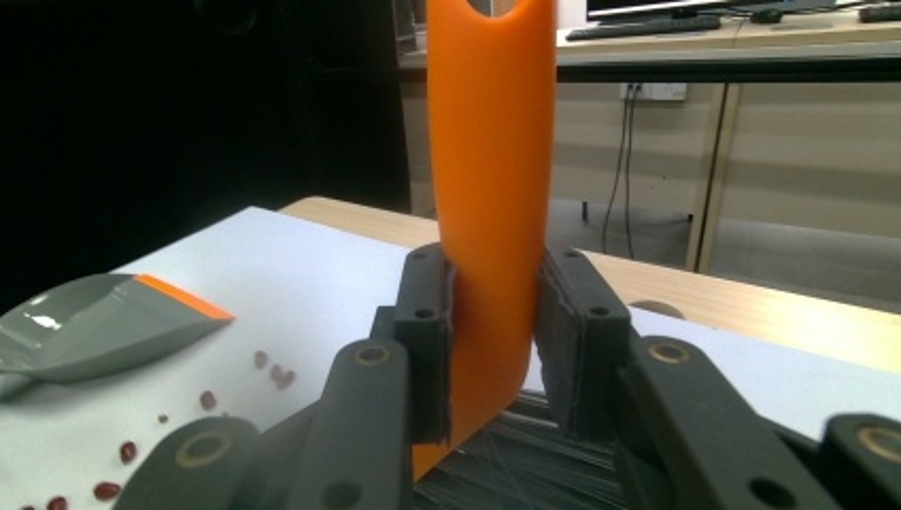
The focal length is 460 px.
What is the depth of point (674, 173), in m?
1.339
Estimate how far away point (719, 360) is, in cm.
30.7
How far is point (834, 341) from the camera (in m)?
0.334
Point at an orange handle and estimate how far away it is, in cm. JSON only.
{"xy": [491, 79], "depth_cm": 7.7}
